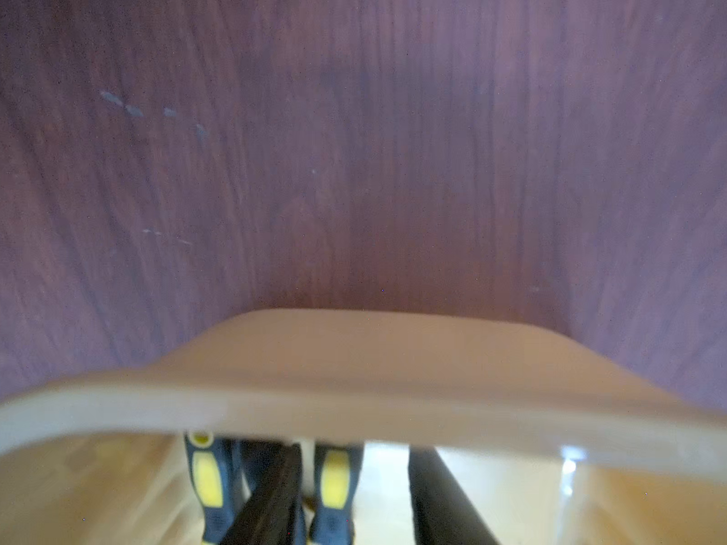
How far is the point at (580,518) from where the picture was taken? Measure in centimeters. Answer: It's roughly 10.4 centimeters from the lens.
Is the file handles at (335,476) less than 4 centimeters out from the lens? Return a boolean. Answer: false
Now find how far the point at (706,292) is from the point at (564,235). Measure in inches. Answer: They're about 1.8 inches apart.
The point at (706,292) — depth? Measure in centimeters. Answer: 9.2 centimeters from the camera.
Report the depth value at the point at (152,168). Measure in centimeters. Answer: It's about 9.5 centimeters away.
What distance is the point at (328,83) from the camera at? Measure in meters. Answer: 0.087 meters or so.
